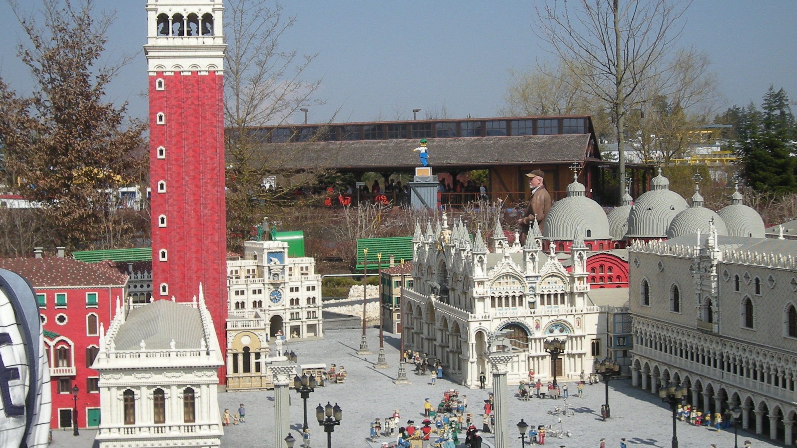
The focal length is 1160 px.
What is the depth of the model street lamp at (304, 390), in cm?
652.2
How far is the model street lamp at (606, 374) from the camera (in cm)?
684.9
